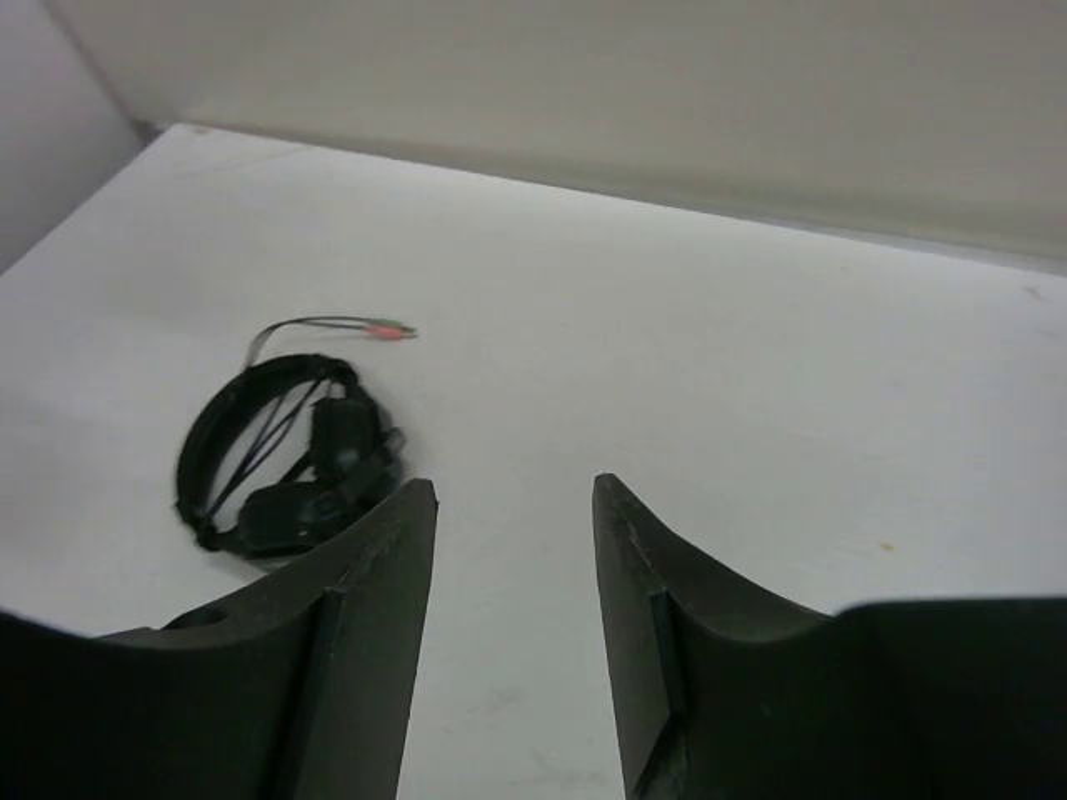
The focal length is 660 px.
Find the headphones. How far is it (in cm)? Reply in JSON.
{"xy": [287, 517], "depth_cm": 42.0}
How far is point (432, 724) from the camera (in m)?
0.40
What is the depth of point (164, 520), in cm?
51.4
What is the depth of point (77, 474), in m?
0.56
